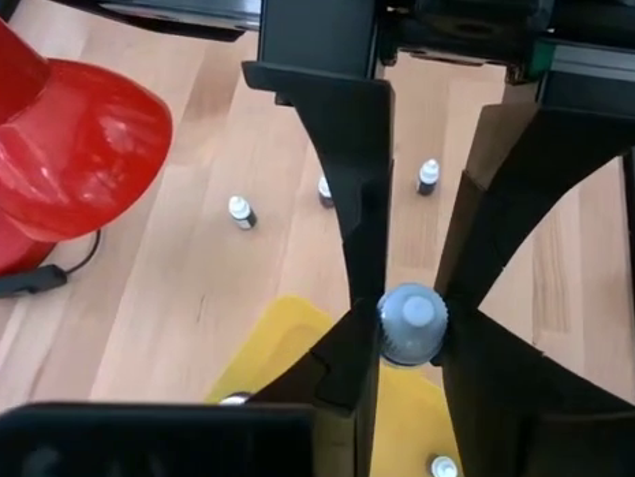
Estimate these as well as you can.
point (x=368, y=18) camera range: 0.091 metres
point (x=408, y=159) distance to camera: 0.459 metres
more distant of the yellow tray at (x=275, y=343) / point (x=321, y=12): the yellow tray at (x=275, y=343)
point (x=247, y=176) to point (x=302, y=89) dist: 0.376 metres
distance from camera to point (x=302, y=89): 0.094 metres
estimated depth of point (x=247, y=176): 0.463 metres
